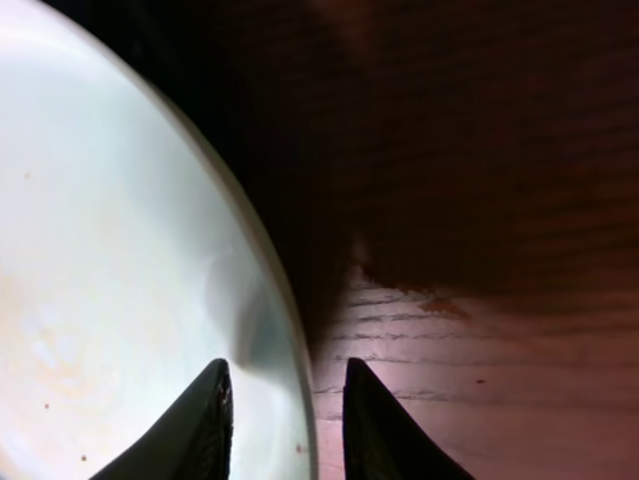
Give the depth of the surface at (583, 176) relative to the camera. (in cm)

~9.2 centimeters

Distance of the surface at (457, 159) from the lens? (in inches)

~3.8 inches

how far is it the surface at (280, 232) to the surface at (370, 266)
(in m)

~0.024 meters

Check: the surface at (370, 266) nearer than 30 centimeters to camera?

yes

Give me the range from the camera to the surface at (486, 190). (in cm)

~9.6 centimeters

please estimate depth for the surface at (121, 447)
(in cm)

~13.1 centimeters

